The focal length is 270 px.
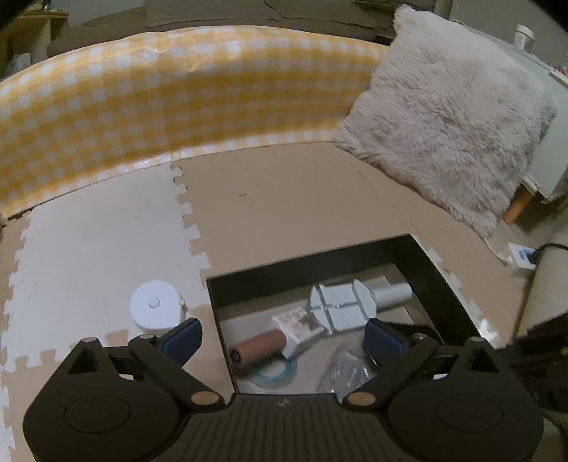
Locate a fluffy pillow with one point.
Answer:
[447, 124]

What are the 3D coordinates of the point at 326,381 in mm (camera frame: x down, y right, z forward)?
(104, 36, 206)

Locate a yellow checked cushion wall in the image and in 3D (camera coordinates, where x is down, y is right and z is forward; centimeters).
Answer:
(160, 103), at (-22.3, -17.6, 30.2)

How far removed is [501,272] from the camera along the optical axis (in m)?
0.327

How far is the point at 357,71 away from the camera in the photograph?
382 mm

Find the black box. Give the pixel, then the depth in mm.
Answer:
(434,272), 217 mm

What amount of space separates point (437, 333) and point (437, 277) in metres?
0.056

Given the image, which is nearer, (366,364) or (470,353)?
(470,353)

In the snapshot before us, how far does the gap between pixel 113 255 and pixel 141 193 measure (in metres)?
0.119

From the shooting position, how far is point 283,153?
44.8 centimetres

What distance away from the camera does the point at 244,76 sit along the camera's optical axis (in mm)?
322

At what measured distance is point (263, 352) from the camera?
0.178 m

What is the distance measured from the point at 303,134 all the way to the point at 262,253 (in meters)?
0.305

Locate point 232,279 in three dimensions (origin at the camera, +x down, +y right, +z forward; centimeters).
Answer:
(1.5, -3.8, 19.4)

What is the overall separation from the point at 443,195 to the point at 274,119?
325 mm

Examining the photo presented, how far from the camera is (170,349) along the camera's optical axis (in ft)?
0.346

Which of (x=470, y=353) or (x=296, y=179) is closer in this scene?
(x=470, y=353)

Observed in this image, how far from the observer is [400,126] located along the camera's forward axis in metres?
0.377

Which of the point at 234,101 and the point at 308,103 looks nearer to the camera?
the point at 234,101

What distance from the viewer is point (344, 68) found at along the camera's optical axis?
368 millimetres
